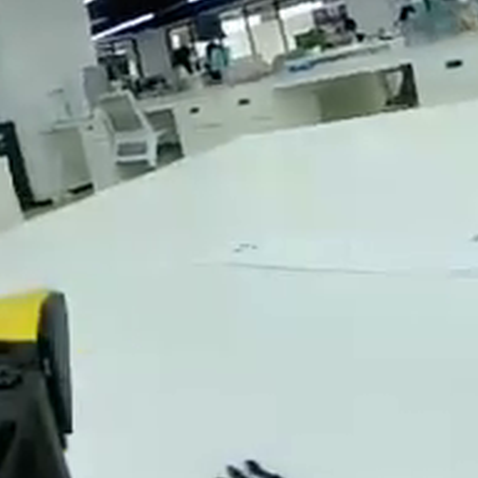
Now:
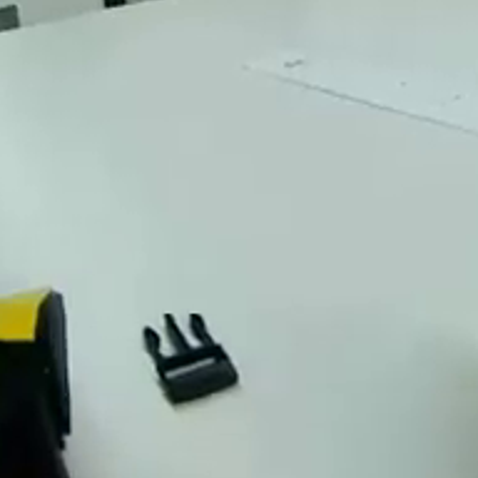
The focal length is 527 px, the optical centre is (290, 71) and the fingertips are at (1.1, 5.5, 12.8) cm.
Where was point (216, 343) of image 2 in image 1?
[273, 474]
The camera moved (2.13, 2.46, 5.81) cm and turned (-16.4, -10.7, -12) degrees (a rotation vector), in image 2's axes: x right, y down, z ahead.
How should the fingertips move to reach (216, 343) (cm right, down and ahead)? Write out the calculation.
Match in image 1: (273, 474)
Lens distortion: too large to triangulate
Depth ≈ 12.8 cm
Right of the camera ≈ -2.0 cm
Down from the camera ≈ 7.4 cm
Offset = (right, down, depth) - fingertips = (-2.0, 7.4, 12.8) - (1.1, 5.5, 12.8) = (-3.1, 1.9, 0.0) cm
Between the fingers? no
